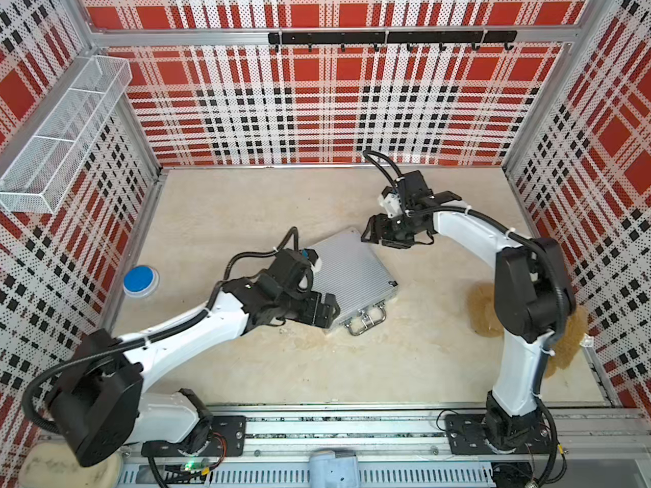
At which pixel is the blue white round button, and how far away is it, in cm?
(139, 283), 94.3 cm
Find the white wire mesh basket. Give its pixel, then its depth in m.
(37, 181), 0.691 m
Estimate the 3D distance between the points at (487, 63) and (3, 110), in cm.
108.5
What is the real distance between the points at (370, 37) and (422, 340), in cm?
73.1
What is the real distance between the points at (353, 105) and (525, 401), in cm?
82.7
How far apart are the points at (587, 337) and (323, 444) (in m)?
0.569
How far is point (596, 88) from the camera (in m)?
0.885
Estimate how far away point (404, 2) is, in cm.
86.8
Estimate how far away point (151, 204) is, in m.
1.169
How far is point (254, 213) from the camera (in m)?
1.131
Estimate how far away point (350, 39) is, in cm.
89.9
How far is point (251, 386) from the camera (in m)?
0.813
